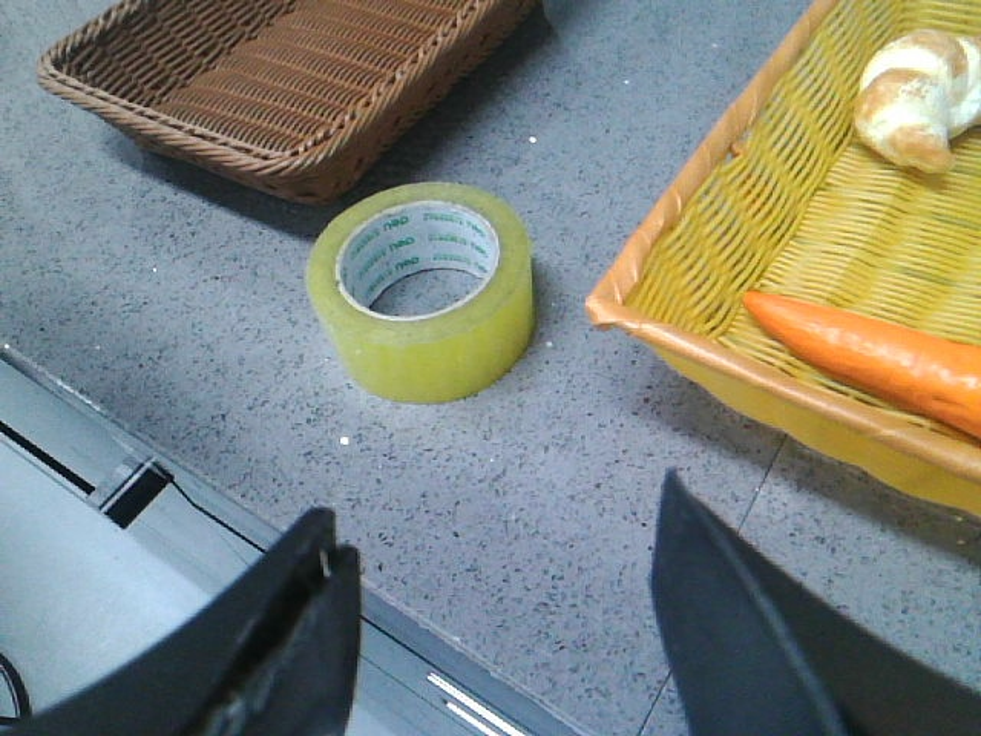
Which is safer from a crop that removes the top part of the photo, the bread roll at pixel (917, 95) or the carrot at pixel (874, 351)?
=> The carrot
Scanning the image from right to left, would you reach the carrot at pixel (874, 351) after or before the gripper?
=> Before
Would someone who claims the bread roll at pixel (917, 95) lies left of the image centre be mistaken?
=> Yes
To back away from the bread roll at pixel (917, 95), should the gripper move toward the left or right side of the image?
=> Left
